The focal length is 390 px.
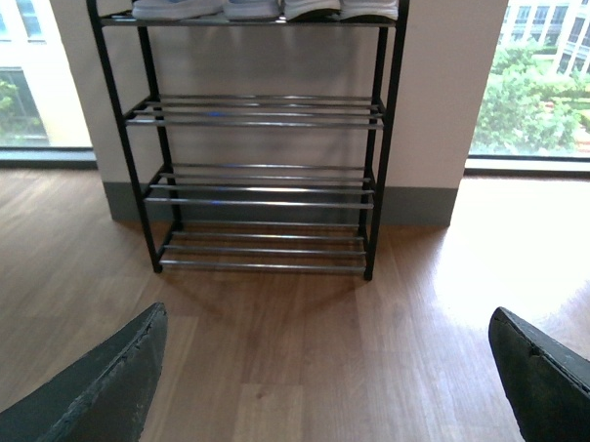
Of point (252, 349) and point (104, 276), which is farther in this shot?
point (104, 276)

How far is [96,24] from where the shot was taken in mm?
639

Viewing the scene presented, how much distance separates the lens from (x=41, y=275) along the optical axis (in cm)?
91.0

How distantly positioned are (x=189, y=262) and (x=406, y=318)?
19.87 inches

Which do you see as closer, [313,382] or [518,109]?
[313,382]

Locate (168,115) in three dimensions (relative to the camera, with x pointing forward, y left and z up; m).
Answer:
(0.838, 0.271, 0.226)

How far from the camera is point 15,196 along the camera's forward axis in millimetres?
1252

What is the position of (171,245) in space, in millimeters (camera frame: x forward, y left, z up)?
(1000, 317, -63)

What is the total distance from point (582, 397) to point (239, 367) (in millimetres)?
682

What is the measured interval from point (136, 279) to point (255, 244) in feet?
0.98

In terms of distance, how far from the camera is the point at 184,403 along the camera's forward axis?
0.63 meters

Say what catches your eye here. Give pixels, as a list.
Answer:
- shoes [269,2]

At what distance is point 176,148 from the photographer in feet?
3.34

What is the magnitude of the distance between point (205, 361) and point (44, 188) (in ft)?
3.18

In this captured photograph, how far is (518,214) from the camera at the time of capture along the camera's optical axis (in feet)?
3.73

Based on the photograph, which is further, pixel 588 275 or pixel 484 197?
pixel 484 197

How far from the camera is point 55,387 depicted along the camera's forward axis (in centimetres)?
6.7

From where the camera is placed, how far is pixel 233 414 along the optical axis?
617 mm
